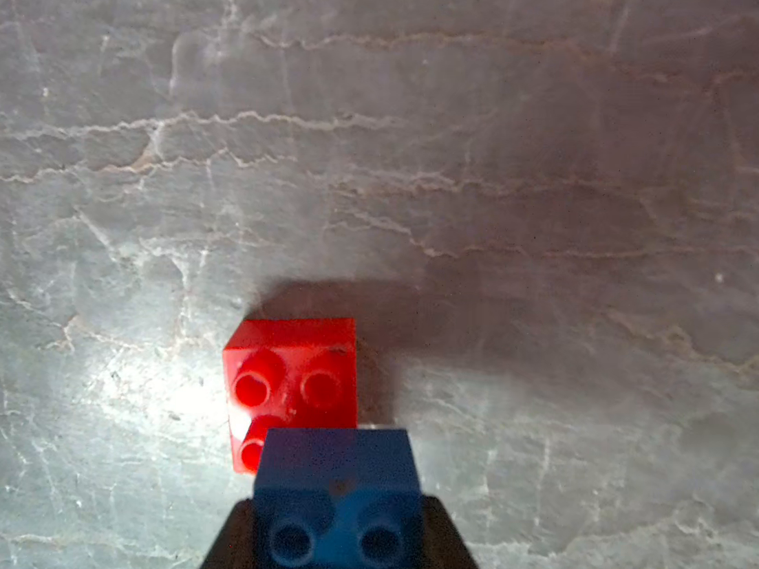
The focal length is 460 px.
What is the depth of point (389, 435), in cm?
10.1
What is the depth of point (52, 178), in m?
0.12
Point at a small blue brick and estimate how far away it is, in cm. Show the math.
Location: (336, 491)
Edges: (257, 532), (420, 534)
Apparent size = sqrt((420 - 257)^2 + (534 - 532)^2) = 163 px
Physical size ≈ 3.1 cm
Distance from the camera = focal length * physical size / apparent size = 460 * 3.1 / 163 = 8.7 cm
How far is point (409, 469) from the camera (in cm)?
9.1
